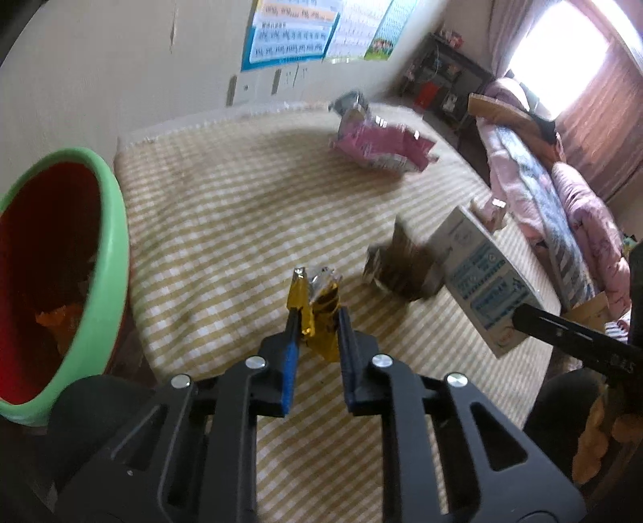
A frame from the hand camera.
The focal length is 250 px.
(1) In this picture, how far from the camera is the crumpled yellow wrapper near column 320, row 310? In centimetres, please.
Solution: 10.7
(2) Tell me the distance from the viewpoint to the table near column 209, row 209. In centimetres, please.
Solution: 18.2
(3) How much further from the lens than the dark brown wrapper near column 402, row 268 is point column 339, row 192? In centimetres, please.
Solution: 7.1
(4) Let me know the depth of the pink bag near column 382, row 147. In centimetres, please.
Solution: 24.9
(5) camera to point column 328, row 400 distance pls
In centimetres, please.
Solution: 14.1
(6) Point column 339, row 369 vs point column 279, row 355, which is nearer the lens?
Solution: point column 279, row 355
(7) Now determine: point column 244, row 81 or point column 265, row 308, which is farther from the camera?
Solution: point column 244, row 81
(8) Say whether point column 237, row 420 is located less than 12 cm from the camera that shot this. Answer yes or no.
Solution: Yes.
